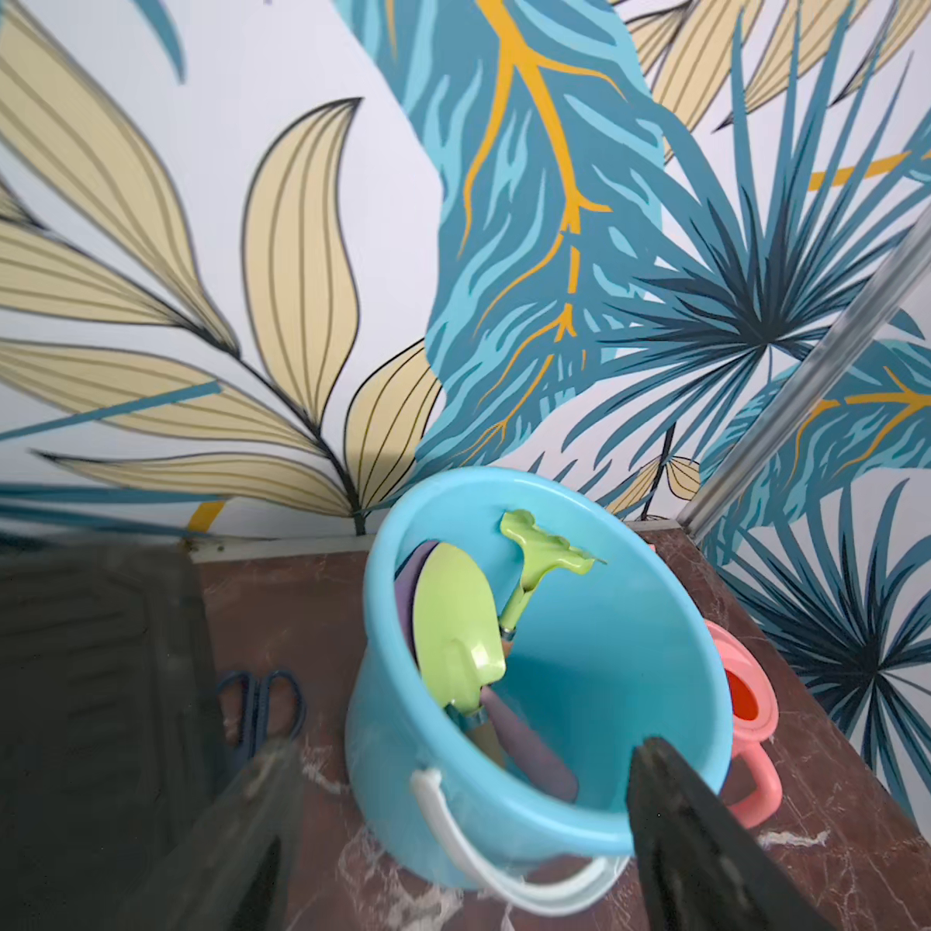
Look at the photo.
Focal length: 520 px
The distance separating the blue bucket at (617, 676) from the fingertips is 30.6 centimetres.
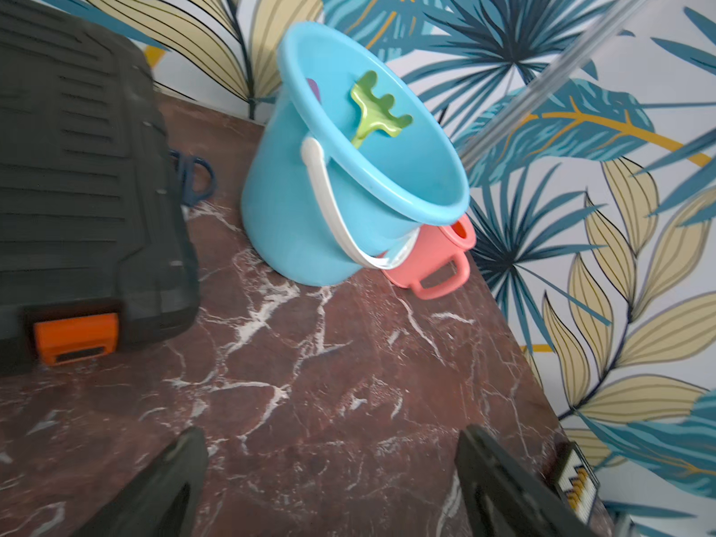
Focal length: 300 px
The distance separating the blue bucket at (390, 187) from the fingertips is 16.0 centimetres.
